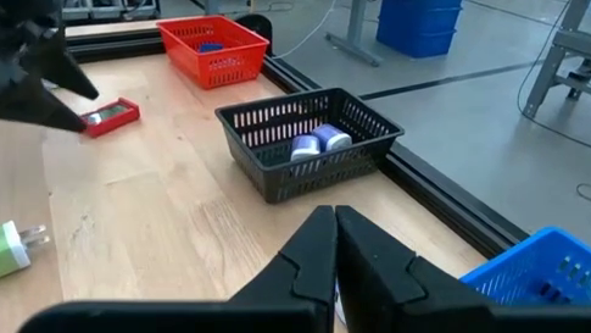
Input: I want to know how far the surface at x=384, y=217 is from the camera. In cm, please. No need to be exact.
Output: Somewhere near 35 cm.
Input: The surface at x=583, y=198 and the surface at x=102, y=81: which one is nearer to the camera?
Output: Looks like the surface at x=102, y=81.
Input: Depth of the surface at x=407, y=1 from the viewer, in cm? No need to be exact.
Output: Its depth is about 272 cm.
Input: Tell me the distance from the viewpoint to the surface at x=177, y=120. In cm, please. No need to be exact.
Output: I'd estimate 47 cm.
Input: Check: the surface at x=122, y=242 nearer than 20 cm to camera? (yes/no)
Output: No
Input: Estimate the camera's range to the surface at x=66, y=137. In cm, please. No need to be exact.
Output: About 42 cm.
